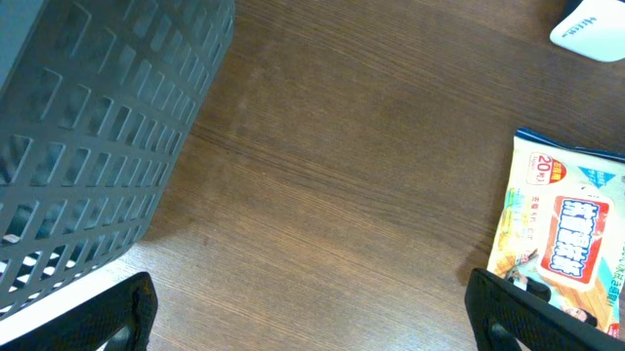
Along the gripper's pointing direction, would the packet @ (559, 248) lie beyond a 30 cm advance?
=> No
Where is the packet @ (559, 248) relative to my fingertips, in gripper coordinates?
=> 28.0 cm to the right, 15.8 cm down, 21.4 cm forward
